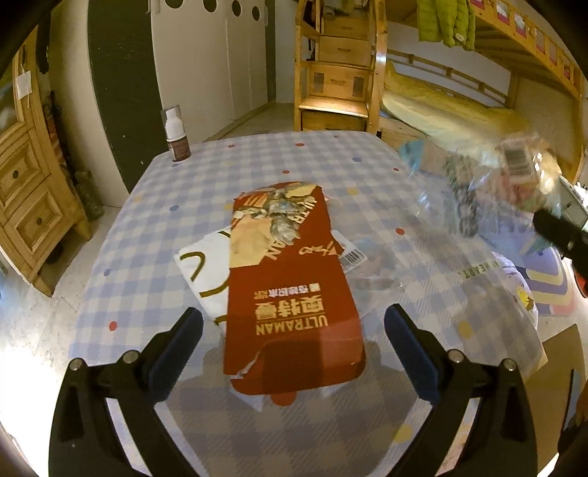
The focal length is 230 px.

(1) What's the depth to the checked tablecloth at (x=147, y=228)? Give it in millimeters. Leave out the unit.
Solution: 208
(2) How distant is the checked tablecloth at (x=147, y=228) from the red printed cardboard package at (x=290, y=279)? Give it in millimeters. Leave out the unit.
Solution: 172
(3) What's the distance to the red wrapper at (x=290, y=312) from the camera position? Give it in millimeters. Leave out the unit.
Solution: 131
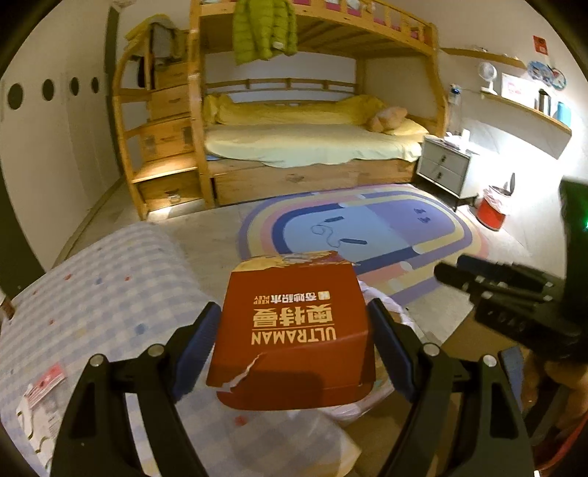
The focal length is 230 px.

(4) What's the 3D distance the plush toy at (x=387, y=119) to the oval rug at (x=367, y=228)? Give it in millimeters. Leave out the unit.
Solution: 1215
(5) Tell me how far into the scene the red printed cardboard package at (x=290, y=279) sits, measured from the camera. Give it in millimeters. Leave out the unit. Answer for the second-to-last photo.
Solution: 149
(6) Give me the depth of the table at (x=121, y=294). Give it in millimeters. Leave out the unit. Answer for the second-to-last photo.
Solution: 152
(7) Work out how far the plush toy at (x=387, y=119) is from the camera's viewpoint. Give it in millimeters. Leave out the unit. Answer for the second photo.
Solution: 1606
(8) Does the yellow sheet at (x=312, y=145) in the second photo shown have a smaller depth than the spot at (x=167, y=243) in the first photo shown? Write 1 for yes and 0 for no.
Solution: 0
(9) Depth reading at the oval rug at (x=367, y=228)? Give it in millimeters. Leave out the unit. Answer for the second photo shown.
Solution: 1094
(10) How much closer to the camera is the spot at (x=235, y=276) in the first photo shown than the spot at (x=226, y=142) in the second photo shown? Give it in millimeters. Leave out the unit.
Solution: 902
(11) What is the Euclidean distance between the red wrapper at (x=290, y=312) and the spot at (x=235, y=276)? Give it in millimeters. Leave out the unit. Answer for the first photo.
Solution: 49
